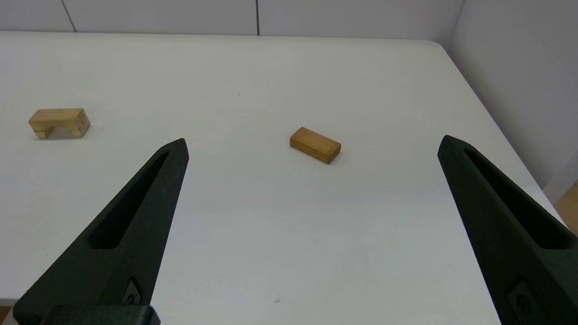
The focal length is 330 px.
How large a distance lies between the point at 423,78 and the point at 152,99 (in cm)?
44.6

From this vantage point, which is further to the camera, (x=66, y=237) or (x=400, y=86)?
(x=400, y=86)

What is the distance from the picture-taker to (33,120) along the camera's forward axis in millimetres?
406

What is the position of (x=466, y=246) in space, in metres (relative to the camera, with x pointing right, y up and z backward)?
(0.174, -0.082, -0.321)

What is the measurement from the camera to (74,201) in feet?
1.15

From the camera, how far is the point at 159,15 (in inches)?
25.46

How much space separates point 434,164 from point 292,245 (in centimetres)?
21.1

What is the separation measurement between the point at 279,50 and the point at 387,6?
223 millimetres

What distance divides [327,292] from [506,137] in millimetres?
379

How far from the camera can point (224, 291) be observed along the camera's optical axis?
28.3cm

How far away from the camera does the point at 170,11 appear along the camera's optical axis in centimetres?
64.2

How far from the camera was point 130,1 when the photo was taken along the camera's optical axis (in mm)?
630

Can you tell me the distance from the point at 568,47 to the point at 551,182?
0.16m

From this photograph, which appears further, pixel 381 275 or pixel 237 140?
pixel 237 140

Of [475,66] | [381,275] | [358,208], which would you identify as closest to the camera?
[381,275]

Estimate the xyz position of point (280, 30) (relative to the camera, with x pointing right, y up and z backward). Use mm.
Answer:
(-17, 270, -662)

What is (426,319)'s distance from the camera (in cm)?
27.0

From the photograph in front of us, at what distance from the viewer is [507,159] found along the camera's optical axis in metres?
0.41

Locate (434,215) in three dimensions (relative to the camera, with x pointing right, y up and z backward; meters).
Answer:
(0.153, -0.056, -0.347)

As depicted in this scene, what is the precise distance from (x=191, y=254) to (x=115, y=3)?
57.6 centimetres

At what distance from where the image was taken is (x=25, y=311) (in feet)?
0.20

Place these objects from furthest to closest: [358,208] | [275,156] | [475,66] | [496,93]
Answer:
[475,66], [496,93], [275,156], [358,208]
